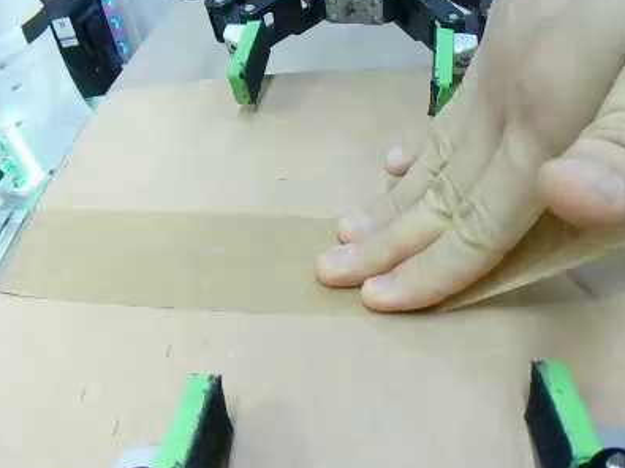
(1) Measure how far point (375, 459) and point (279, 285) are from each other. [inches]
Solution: 3.0 inches.
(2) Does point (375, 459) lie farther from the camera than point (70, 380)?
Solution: No.
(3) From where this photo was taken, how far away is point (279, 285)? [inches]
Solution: 7.7 inches.
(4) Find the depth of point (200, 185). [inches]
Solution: 9.4 inches.
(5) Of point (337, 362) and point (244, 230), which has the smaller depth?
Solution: Point (337, 362).
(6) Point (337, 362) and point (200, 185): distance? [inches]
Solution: 4.5 inches.
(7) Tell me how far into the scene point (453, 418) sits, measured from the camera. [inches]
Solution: 5.5 inches.
